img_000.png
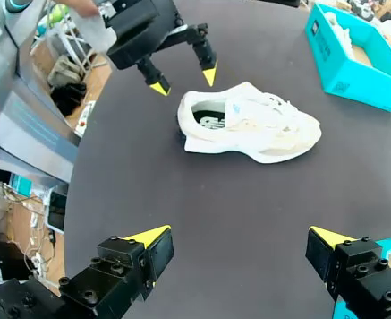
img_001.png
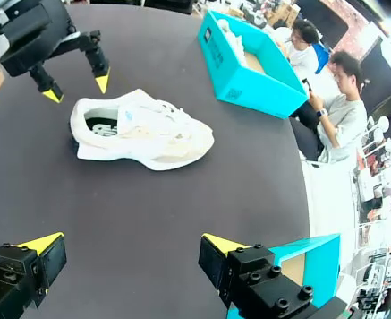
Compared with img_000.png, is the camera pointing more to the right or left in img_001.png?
right
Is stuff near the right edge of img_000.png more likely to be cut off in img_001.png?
no
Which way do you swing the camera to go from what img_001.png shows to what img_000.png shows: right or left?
left
